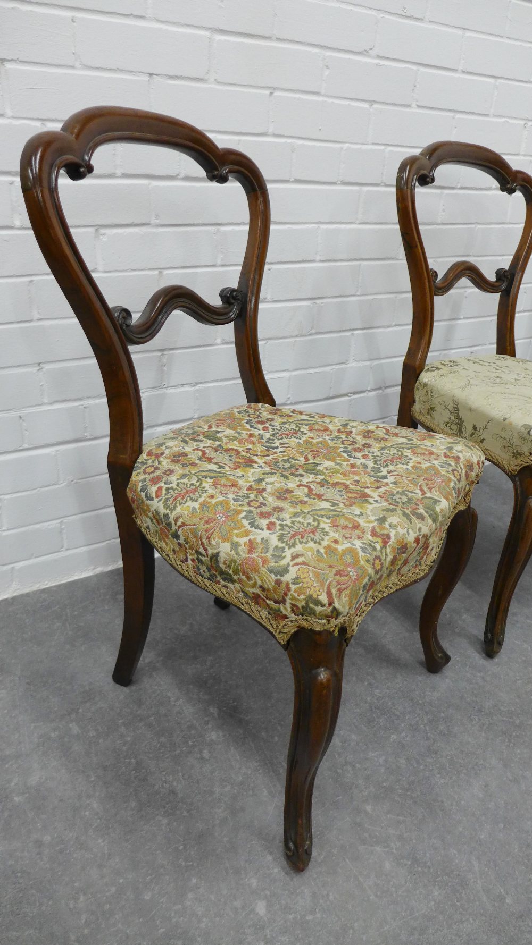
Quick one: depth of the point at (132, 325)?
1.10 m.
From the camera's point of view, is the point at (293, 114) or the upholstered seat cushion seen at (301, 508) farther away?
The point at (293, 114).
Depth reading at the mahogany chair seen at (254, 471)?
1.07 m.
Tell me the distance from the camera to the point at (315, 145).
1.50 m.
